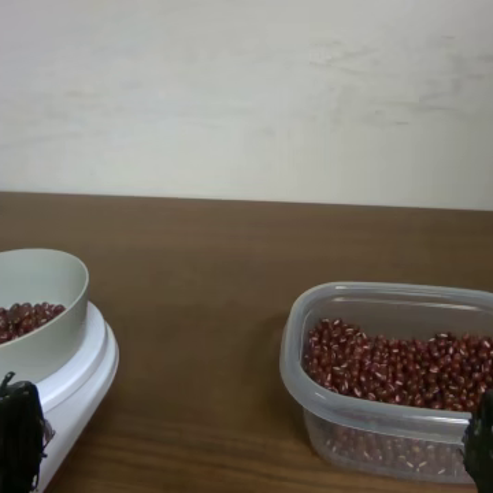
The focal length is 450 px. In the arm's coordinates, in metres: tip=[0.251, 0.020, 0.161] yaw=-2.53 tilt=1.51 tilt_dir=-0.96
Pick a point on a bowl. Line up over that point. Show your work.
Bowl: at (17, 275)
Spot straight below the gripper: below the image
Offset right in the image ≈ -0.193 m
Offset up in the image ≈ 0.222 m
Image right, in the arm's axes = (cos(yaw), sin(yaw)) = (cos(-2.53), sin(-2.53)) = (-0.819, -0.574)
Image up, in the arm's axes = (-sin(yaw), cos(yaw)) = (0.574, -0.819)
Move = offset right * image right + offset up * image up = -0.193 * (-0.819, -0.574) + 0.222 * (0.574, -0.819) = (0.285, -0.071) m
New position = tip + move = (0.251, 0.020) + (0.285, -0.071) = (0.536, -0.051) m
Distance to move = sqrt(0.285^2 + (-0.071)^2) = 0.294 m
Lined up already (within 0.02 m)? 0.294 >= 0.02, so no
